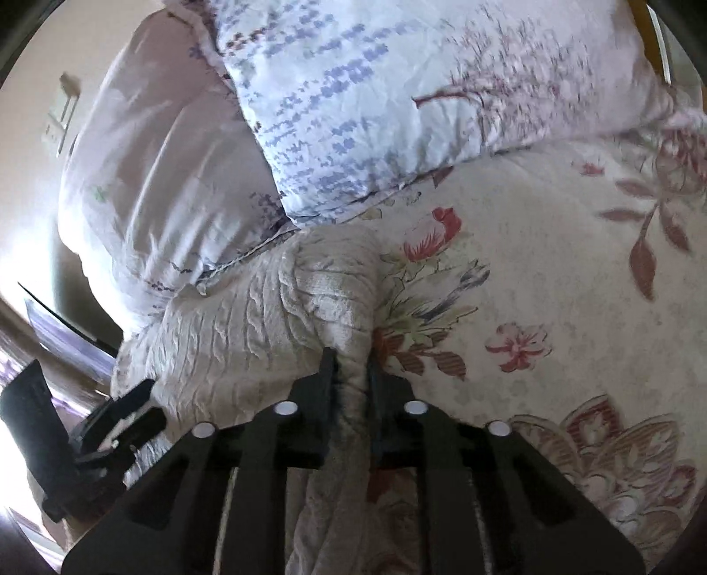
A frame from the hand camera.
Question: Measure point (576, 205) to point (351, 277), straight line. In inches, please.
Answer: 5.6 in.

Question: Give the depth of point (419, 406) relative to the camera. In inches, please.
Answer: 3.0 in.

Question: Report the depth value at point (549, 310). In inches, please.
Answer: 4.1 in.

